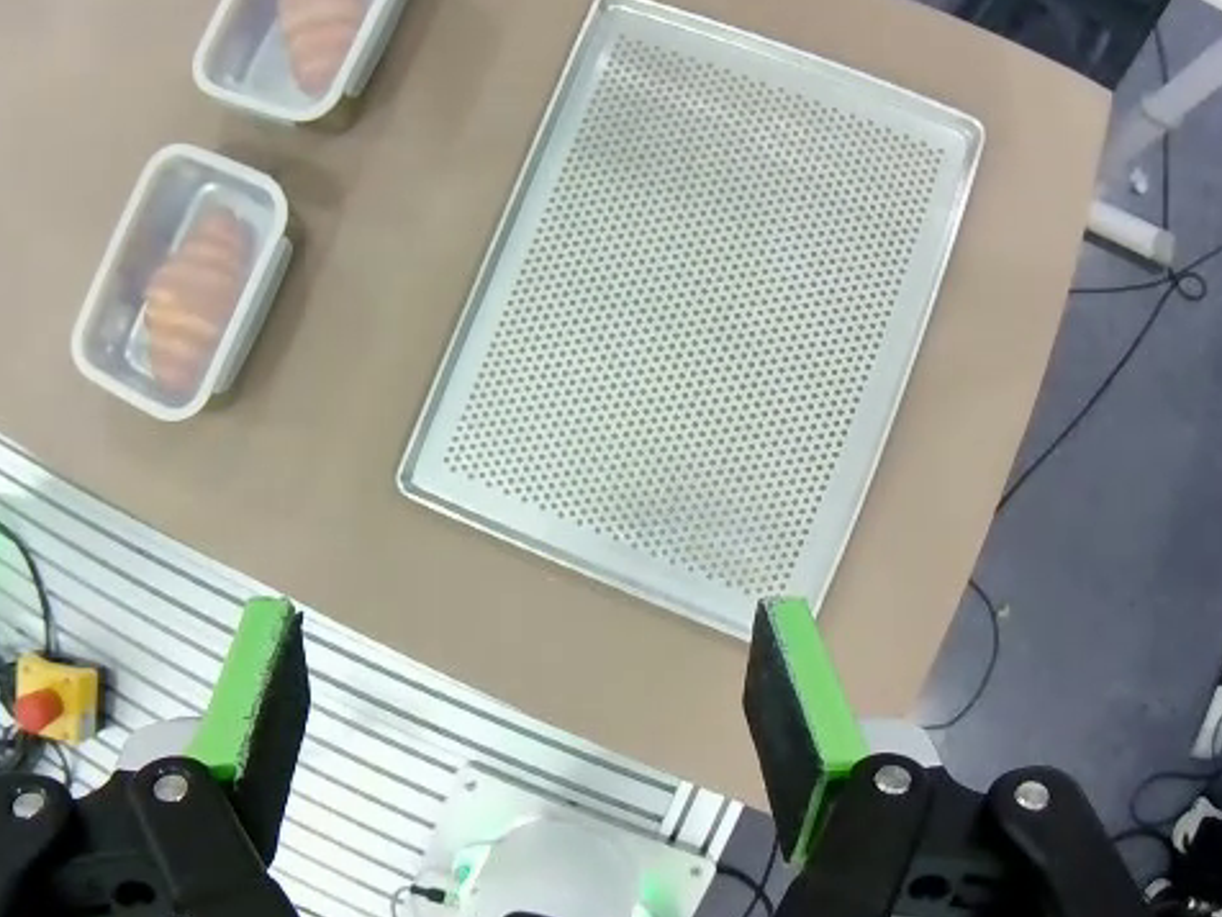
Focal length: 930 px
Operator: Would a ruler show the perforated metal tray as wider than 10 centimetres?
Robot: Yes
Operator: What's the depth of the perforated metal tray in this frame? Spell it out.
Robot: Sixty-four centimetres
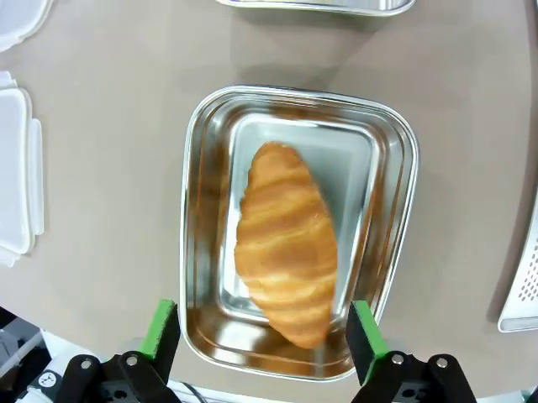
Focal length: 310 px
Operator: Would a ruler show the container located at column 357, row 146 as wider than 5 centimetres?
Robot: Yes
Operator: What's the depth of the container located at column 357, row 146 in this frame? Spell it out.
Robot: Nineteen centimetres
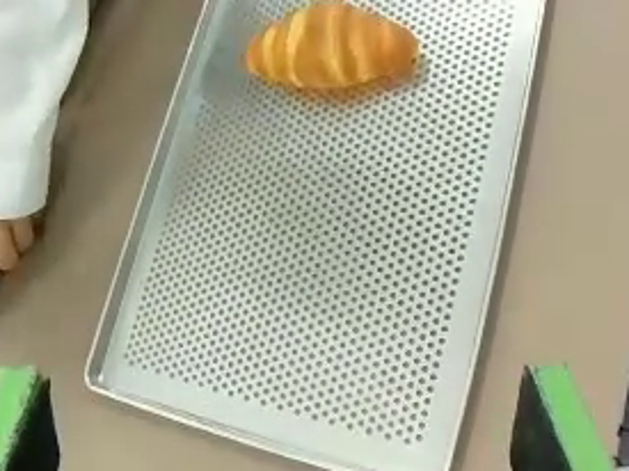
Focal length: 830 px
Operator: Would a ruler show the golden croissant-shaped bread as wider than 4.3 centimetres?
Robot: Yes
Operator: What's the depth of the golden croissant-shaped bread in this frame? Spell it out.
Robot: Sixty-one centimetres
